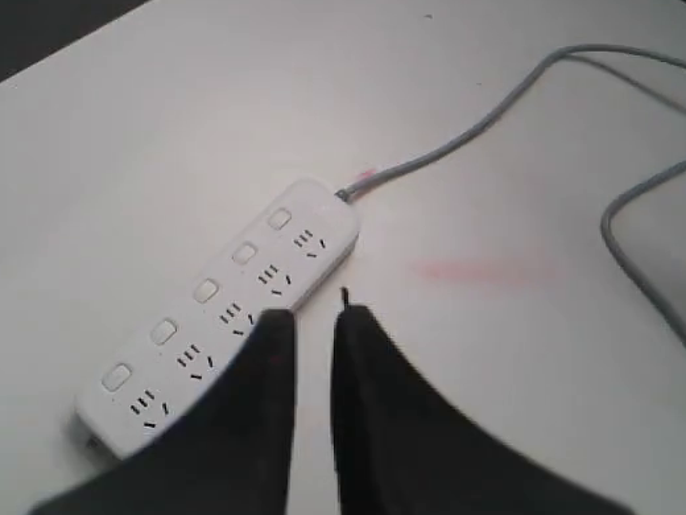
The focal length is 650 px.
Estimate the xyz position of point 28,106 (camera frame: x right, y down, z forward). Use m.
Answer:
(-0.275, -0.132, 0.551)

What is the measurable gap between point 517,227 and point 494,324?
0.10 meters

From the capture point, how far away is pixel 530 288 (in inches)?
22.13

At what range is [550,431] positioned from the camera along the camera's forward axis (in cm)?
51.2

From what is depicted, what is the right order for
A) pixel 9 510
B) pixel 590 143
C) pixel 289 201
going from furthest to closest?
1. pixel 590 143
2. pixel 289 201
3. pixel 9 510

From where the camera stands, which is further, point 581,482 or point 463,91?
point 463,91

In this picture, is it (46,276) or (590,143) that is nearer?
(46,276)

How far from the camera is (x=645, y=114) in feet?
2.21

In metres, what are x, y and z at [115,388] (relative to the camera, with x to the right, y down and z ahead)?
(-0.149, 0.086, 0.429)

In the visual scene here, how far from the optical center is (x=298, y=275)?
1.632ft

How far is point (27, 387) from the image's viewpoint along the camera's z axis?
45.3 cm

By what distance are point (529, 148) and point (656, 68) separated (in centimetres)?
20.2

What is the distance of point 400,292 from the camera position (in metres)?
0.54

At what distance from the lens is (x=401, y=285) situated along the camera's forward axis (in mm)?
541

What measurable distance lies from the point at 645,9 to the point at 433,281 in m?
0.45

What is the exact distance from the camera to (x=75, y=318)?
1.572 feet

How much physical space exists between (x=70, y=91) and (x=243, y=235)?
0.728 ft

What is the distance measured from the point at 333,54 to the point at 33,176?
303mm

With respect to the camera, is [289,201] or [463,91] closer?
[289,201]

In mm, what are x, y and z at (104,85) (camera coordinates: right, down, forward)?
(-217, -157, 575)

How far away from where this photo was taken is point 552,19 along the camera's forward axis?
715 millimetres

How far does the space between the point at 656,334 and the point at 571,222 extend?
0.375 feet

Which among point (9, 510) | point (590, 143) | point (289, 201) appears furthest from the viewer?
point (590, 143)
